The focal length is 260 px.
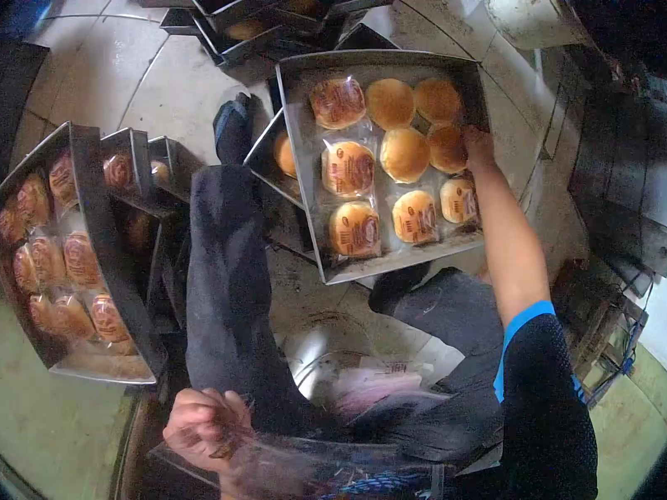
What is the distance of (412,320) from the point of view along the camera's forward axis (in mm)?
569

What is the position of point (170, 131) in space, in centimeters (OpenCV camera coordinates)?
(-39.6, -29.4, 48.6)

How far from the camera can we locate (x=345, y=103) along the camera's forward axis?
15.43 inches

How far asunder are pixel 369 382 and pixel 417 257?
0.279 metres

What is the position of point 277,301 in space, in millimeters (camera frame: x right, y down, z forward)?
(-151, 139, 678)

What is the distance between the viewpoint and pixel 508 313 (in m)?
0.272

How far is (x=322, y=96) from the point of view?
1.255 feet

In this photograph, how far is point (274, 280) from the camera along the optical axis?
671 millimetres

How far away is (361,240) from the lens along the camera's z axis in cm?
48.2

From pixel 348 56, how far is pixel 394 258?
0.416m

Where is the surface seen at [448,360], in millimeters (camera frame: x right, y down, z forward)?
(484, 458, 922)

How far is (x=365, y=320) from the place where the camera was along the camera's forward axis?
30.38 inches

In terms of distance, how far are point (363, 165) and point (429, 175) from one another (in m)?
0.168

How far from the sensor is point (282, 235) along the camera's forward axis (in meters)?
0.635

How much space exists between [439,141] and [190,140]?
0.567 meters

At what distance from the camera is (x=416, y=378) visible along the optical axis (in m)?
0.367
